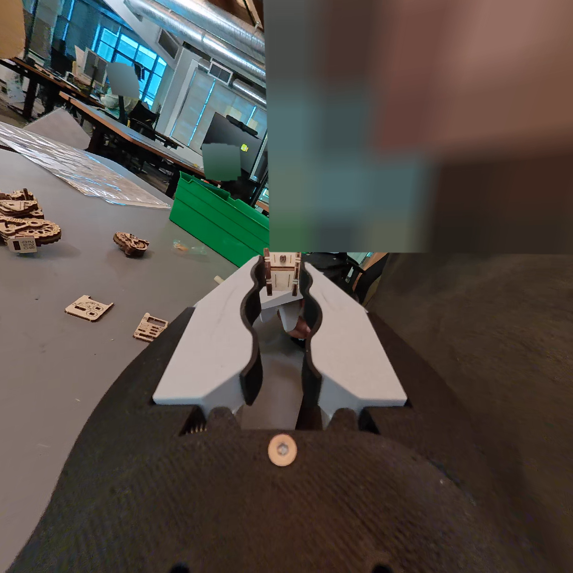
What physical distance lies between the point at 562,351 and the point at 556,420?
3.5 centimetres

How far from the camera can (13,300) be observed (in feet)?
0.567

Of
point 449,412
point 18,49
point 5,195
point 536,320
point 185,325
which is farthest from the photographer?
point 18,49

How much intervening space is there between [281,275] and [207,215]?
40.9 centimetres

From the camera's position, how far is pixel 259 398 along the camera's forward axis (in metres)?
0.220

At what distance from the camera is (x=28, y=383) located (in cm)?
13.5

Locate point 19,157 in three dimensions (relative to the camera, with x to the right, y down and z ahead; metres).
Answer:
(-0.424, -0.205, 0.382)

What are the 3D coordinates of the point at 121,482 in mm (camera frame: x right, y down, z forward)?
(-31, 37, 46)

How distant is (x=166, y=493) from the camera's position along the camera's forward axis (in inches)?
1.74

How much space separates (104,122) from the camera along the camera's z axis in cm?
183.2

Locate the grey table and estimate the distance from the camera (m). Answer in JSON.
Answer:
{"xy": [93, 356], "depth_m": 0.169}

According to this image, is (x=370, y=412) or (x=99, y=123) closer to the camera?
(x=370, y=412)

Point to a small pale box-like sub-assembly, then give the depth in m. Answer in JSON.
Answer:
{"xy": [281, 274], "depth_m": 0.139}

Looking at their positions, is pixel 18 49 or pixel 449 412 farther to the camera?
pixel 18 49

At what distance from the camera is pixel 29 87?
10.211ft

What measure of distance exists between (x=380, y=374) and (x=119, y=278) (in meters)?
0.284

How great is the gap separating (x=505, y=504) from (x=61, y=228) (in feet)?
1.320

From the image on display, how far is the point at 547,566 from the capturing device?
0.333 feet

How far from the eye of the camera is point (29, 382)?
0.446ft
